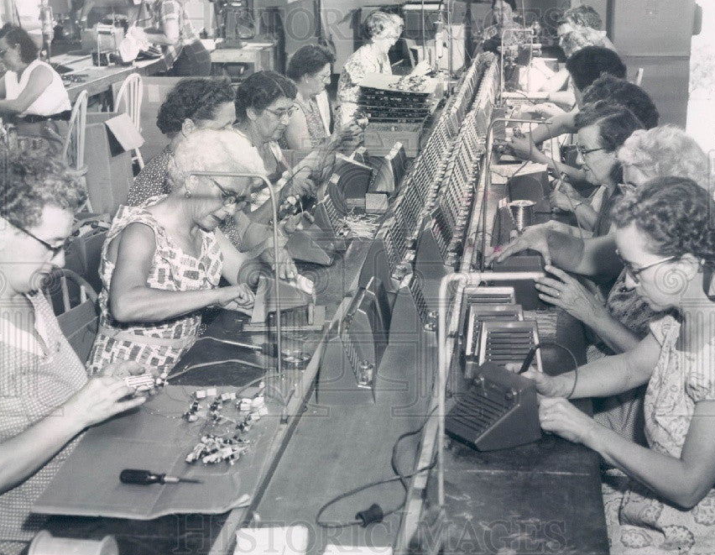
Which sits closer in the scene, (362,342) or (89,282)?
(362,342)

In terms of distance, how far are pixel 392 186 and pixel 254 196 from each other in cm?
62

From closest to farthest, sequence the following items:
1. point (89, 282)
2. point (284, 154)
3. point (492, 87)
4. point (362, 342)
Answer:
point (362, 342) → point (89, 282) → point (284, 154) → point (492, 87)

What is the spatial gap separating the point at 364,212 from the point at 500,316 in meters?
1.27

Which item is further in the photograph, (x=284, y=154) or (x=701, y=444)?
(x=284, y=154)

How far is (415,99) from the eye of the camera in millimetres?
4738

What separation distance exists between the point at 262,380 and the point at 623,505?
3.43ft

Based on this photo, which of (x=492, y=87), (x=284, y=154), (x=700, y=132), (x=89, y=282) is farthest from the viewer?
(x=492, y=87)

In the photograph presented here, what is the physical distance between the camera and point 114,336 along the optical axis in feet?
8.92

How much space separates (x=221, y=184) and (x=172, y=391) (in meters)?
0.66

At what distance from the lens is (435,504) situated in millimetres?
1936

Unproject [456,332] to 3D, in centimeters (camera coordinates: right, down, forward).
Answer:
(31, 17, 268)

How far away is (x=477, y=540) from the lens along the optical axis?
1.92m

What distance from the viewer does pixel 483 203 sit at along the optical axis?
384cm

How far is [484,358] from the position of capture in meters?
2.54

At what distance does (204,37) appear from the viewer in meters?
4.33

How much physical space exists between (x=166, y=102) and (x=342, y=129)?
100 centimetres

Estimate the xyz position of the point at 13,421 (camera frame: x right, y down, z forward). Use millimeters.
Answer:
(-839, 351, 2094)

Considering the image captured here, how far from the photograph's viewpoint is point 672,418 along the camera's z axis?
2.13 metres

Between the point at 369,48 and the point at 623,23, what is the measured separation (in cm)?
166

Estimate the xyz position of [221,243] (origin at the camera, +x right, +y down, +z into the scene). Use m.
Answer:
(-0.48, -0.12, 3.04)

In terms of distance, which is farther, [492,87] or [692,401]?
[492,87]

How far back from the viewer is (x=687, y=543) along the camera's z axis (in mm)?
2151
